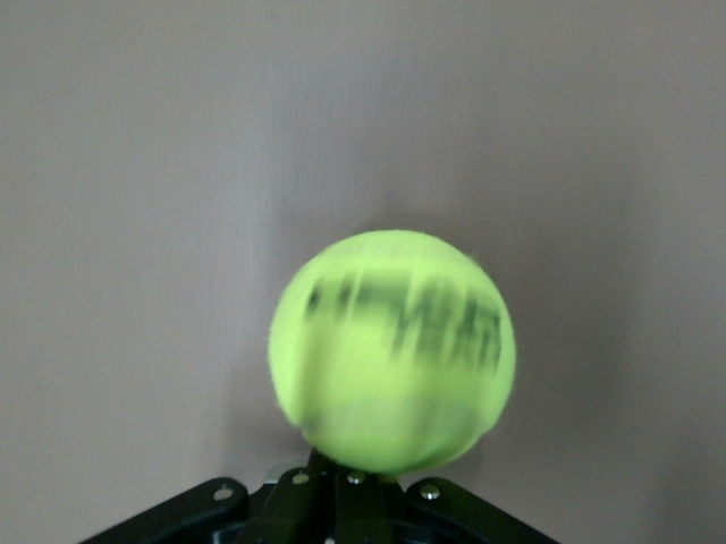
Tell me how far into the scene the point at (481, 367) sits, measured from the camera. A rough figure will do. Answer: About 5 inches
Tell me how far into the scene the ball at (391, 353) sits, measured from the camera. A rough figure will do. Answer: About 4 inches
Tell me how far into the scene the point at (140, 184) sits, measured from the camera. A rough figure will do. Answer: About 6 inches
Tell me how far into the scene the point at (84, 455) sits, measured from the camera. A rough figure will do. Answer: About 6 inches
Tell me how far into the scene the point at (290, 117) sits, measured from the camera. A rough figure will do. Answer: About 6 inches
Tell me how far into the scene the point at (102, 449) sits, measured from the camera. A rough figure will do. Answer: About 6 inches
